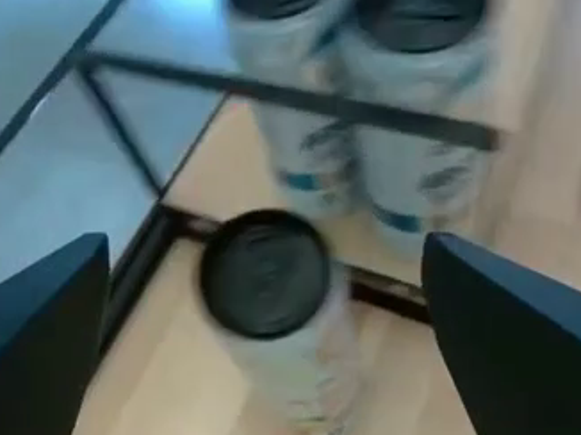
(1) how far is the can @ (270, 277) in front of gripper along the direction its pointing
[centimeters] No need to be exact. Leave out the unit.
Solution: 9
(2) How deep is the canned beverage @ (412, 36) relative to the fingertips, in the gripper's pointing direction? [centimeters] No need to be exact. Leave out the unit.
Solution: 11
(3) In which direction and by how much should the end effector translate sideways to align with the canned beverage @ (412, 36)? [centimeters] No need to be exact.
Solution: right by 6
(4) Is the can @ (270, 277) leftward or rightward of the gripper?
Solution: right
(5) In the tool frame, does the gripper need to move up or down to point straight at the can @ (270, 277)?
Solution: down
